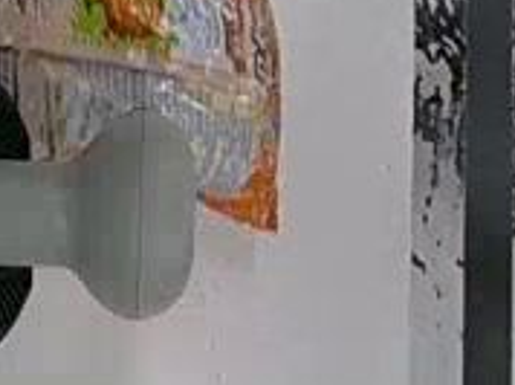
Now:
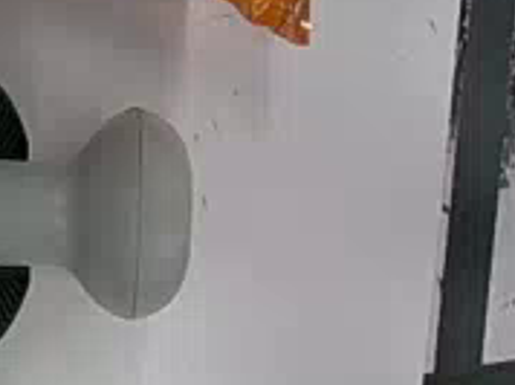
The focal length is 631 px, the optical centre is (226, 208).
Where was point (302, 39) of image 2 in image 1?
[272, 227]
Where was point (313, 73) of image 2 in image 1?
[290, 229]
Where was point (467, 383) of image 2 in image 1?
out of view
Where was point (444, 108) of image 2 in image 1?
[405, 230]
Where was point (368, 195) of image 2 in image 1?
[344, 312]
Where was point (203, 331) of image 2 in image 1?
out of view
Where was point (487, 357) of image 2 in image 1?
out of view
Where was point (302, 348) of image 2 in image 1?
out of view
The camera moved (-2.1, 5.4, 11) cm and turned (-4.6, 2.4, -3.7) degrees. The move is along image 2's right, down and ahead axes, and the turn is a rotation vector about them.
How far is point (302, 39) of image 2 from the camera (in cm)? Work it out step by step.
In image 1: (272, 227)
Lens distortion: small
Without the rotation = (272, 227) rotated by (4.6, -2.4, 3.7) degrees = (246, 178)
Parallax in y = 178 - 39 = 139 px
Pixels from centre = 178 - 208 = -30 px
Depth = (focal length · move down - pixels from centre · move ahead) / parallax = (631 · 5.4 - (-30) · 11) / 139 = (3407.4 - (-330)) / 139 = 3737.4 / 139 = 26.9 cm
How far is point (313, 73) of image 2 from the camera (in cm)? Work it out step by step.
In image 1: (290, 229)
Lens distortion: small
Without the rotation = (290, 229) rotated by (4.6, -2.4, 3.7) degrees = (264, 182)
Parallax in y = 182 - 73 = 109 px
Pixels from centre = 182 - 208 = -26 px
Depth = (focal length · move down - pixels from centre · move ahead) / parallax = (631 · 5.4 - (-26) · 11) / 109 = (3407.4 - (-286)) / 109 = 3693.4 / 109 = 33.9 cm
